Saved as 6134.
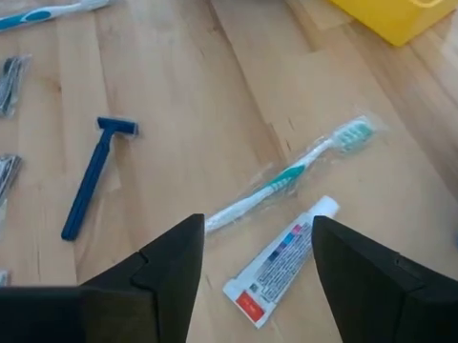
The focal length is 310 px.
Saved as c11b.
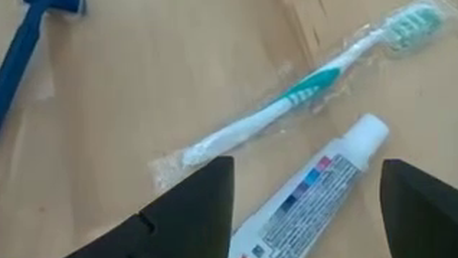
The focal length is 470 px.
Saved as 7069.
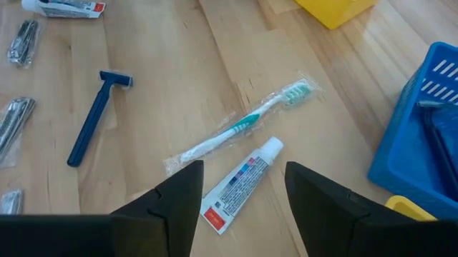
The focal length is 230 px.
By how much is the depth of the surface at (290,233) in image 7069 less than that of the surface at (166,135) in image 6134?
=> 78mm
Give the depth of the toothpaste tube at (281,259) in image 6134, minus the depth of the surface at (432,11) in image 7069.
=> -105mm
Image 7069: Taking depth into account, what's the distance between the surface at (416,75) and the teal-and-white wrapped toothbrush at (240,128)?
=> 177mm
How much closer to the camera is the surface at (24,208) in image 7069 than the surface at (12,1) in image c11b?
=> 71mm
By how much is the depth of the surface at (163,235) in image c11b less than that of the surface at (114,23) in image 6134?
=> 294mm
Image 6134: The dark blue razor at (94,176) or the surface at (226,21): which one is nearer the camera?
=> the dark blue razor at (94,176)
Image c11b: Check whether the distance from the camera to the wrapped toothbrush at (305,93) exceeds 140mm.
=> yes
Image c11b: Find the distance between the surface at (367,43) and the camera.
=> 251mm
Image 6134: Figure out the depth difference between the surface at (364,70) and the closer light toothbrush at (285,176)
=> 47mm
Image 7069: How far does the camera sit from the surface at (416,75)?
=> 220mm
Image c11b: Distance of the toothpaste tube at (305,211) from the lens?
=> 213mm
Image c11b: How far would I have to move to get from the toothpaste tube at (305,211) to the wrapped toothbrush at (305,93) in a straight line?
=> 64mm
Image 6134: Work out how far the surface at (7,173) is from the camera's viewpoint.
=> 280mm
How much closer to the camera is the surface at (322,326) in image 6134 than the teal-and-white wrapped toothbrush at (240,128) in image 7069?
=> 40mm
